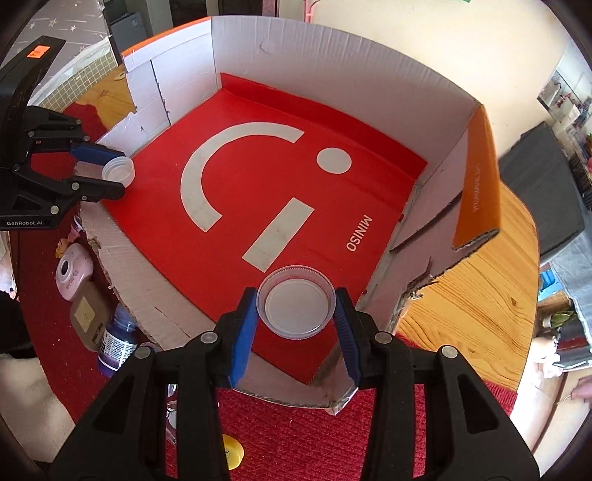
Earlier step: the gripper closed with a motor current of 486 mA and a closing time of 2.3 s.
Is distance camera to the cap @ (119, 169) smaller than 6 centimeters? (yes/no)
no

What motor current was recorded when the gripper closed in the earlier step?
It was 486 mA.

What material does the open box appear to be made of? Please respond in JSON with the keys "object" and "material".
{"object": "open box", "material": "cardboard"}

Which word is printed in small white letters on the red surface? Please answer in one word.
MINISO

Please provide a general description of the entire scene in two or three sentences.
An open box with a red interior base and pale sides rests on a wooden table partly covered by a dark red cloth. A black gripper with blue fingertips holds a round, whitish cap-like object above the box, while another gripper at the left holds a smaller one. Several small items, including a dark blue bottle, lie on the cloth beside the box.

